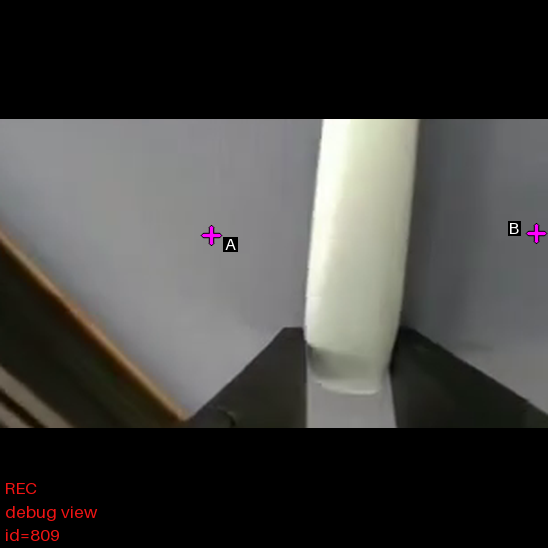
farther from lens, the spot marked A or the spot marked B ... The spot marked A.
